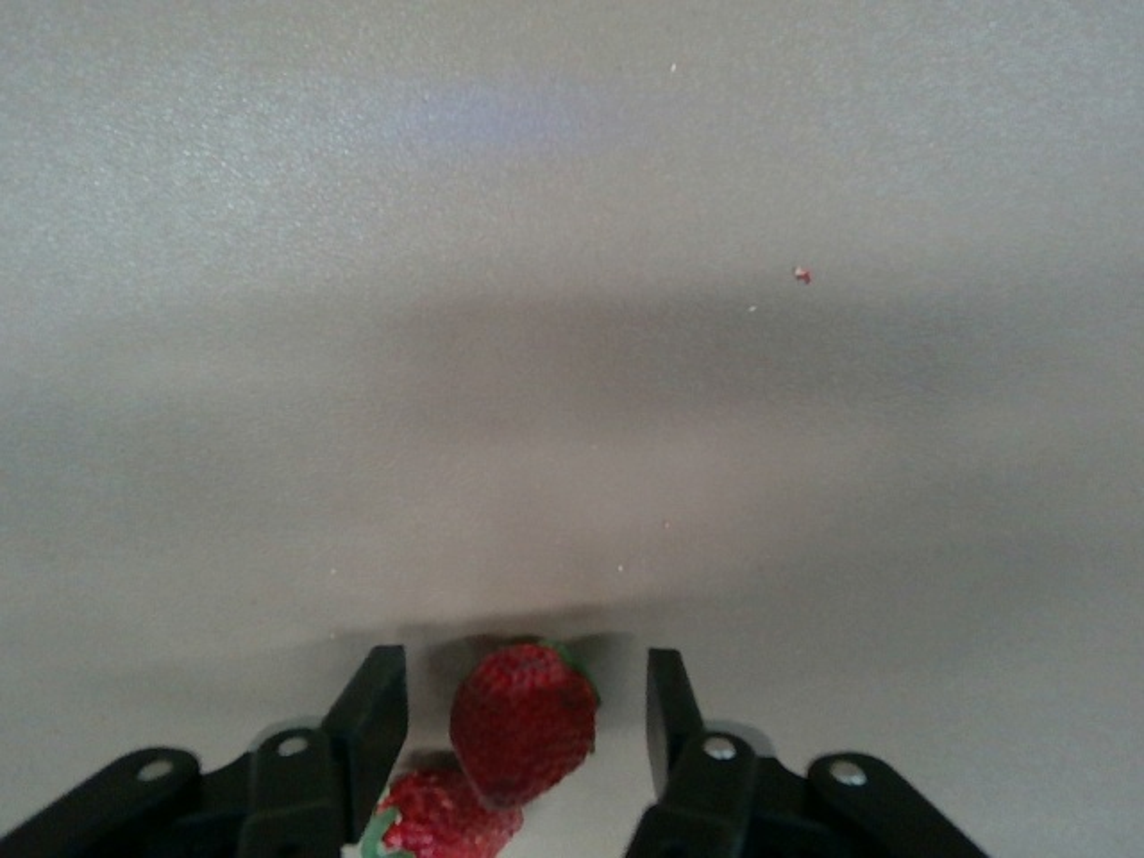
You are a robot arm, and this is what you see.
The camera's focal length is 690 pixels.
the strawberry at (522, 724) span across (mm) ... 32
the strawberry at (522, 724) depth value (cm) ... 14
